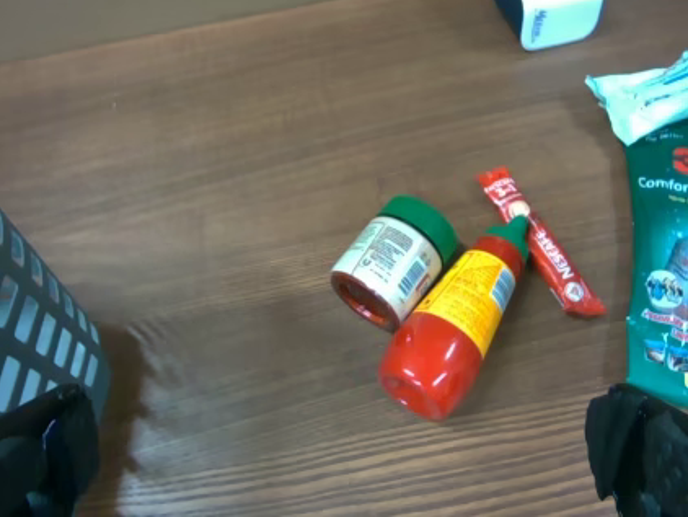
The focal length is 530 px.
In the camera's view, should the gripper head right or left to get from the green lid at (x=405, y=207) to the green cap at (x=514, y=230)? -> right
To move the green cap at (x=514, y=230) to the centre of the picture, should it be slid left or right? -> left
